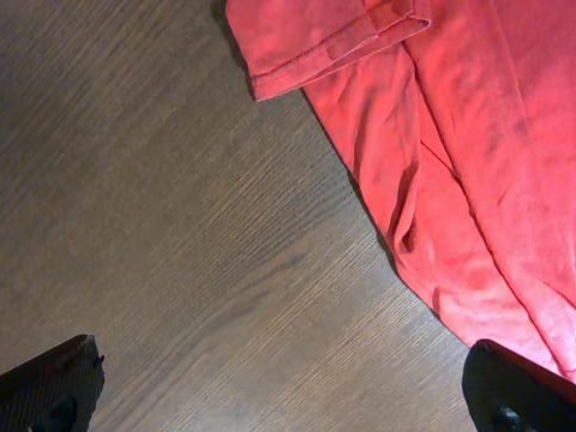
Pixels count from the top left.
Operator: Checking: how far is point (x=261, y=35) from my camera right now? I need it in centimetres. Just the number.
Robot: 24.0
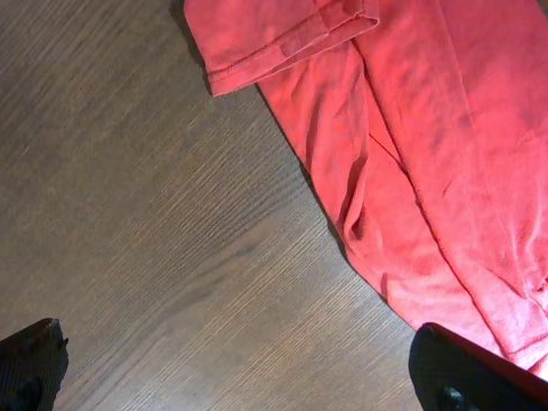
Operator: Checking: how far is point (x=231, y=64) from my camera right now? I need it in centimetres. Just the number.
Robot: 24.4
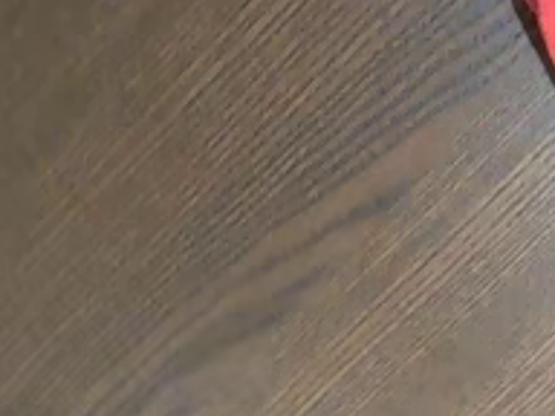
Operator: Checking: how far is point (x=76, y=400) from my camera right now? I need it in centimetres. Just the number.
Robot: 30.9
